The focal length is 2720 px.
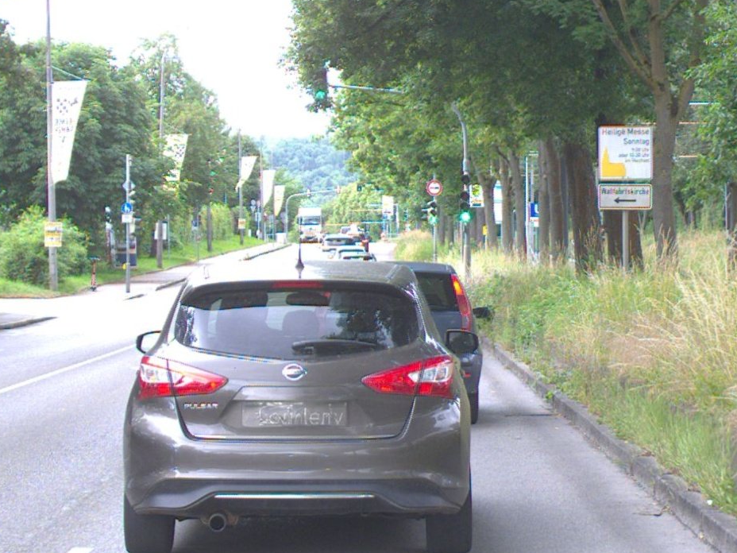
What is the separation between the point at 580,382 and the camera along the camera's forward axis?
2915 cm

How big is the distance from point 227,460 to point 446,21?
35696 mm

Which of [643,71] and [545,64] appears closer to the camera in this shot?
[643,71]

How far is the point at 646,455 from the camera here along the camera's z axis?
19.4 meters

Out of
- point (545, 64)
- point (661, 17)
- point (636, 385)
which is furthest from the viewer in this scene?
point (545, 64)

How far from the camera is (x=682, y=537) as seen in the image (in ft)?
48.8

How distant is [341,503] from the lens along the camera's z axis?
1290cm

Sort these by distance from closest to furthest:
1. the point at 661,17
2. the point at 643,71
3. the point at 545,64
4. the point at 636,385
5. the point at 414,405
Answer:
the point at 414,405 → the point at 636,385 → the point at 661,17 → the point at 643,71 → the point at 545,64

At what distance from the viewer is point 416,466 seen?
42.4ft

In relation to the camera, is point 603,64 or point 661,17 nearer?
point 661,17

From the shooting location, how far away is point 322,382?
12959mm

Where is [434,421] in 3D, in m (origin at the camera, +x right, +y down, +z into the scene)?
(0.32, 0.69, 13.01)

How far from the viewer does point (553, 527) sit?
15.5 m

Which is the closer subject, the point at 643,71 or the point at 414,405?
the point at 414,405

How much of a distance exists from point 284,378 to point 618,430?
30.8 feet

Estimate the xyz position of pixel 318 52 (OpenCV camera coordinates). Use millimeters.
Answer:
(-842, -3771, 46206)

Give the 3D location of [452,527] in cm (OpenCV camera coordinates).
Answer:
(40, 119, 1305)

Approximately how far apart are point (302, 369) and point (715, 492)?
12.3 ft

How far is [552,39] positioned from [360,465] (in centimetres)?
3275

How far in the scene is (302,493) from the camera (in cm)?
1283

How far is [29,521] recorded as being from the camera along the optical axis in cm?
1578

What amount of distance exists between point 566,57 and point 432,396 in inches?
1407

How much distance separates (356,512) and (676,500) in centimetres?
471
